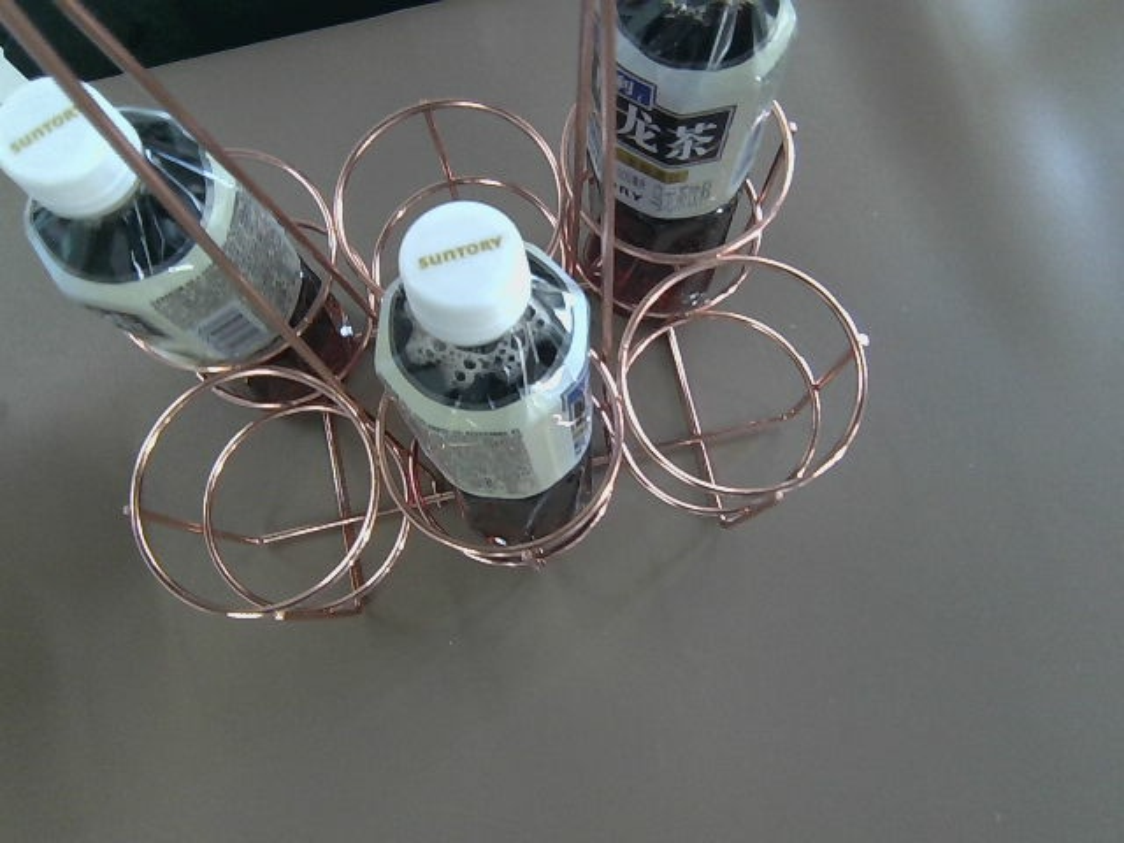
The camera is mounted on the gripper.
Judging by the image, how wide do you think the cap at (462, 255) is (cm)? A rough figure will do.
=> 3
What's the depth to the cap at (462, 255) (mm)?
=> 196
